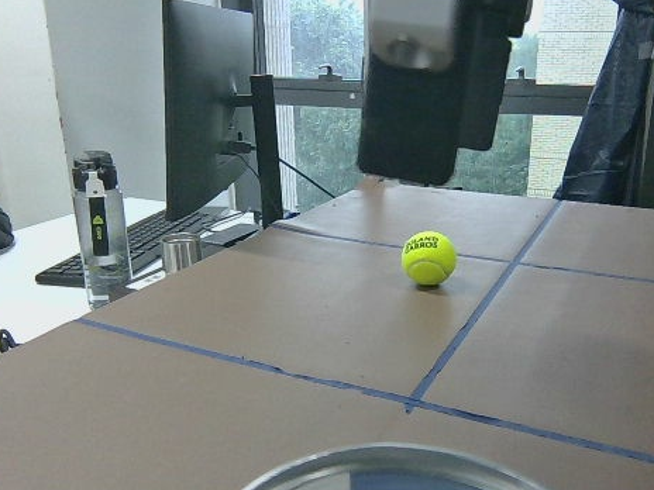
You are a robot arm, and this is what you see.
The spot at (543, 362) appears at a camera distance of 62 cm.
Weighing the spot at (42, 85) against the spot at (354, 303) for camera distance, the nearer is the spot at (354, 303).
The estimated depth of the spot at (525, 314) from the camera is 73 cm.
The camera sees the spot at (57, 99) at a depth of 228 cm.
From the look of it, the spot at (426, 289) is 80 cm from the camera.
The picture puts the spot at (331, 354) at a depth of 65 cm.
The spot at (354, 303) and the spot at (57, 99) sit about 186 cm from each other.
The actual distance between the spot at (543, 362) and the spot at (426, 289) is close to 21 cm.
